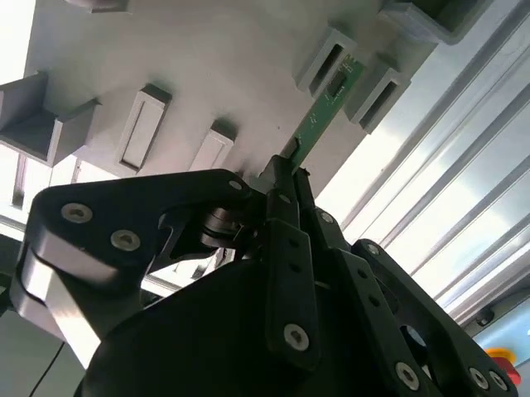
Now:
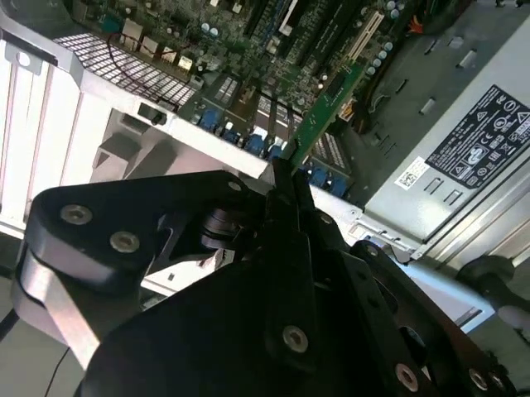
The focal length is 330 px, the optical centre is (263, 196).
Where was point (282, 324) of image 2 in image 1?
on the gripper
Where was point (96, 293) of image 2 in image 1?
on the gripper
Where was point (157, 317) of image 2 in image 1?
on the gripper
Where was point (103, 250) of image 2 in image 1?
on the gripper
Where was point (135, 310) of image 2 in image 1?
on the gripper
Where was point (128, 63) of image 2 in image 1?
out of view
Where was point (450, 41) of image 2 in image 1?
out of view
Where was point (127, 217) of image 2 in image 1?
on the gripper
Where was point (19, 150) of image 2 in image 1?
out of view
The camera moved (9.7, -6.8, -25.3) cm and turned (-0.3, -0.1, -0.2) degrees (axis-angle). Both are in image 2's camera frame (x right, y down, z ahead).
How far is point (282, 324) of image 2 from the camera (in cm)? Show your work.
Match in image 1: it moves with the camera, so can't triangulate
Depth ≈ 6.7 cm
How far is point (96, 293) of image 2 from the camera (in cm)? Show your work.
Match in image 1: it moves with the camera, so can't triangulate
Depth ≈ 7.1 cm
